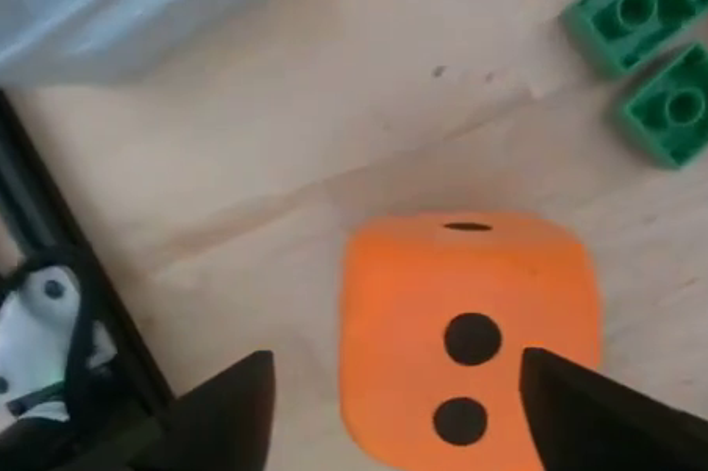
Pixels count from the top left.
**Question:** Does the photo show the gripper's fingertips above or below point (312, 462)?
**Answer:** above

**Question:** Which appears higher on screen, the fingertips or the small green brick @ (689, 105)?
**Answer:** the small green brick @ (689, 105)

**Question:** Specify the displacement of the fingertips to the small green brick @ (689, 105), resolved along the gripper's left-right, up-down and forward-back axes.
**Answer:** 0.112 meters to the right, 0.052 meters up, 0.093 meters forward

